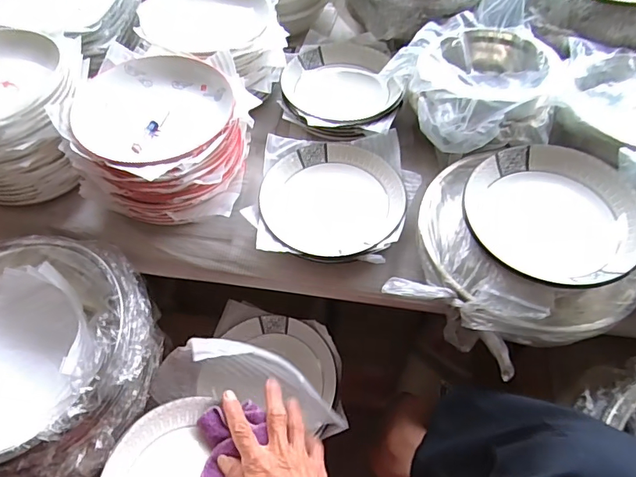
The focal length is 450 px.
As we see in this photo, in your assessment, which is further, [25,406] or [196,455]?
[25,406]

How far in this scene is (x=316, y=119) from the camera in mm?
680

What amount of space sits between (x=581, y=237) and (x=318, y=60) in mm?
523

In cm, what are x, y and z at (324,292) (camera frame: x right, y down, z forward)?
(1.0, 7.5, 62.6)

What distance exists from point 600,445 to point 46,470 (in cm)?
54.8

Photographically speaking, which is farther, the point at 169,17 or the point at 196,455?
the point at 169,17

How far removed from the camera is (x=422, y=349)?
74.6 cm

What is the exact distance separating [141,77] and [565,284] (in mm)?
607

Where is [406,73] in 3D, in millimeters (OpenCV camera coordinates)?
(135, -253, 695)

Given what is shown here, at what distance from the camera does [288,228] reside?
24.31 inches

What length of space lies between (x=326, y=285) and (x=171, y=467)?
284 mm

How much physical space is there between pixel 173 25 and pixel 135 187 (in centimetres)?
30.7

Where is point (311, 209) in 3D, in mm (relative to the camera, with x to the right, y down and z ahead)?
(-9, -41, 648)

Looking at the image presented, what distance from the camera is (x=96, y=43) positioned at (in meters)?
0.684

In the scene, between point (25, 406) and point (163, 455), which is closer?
point (163, 455)

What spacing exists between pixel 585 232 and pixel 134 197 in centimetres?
55.8

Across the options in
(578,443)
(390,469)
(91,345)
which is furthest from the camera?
(390,469)

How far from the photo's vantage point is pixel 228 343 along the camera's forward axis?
0.558 meters

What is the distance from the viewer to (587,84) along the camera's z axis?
2.280 ft

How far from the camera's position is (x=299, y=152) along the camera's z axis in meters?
0.689

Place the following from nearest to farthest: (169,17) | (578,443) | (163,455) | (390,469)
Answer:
(578,443)
(163,455)
(390,469)
(169,17)

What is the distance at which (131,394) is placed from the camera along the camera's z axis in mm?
570

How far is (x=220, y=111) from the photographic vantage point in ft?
1.969
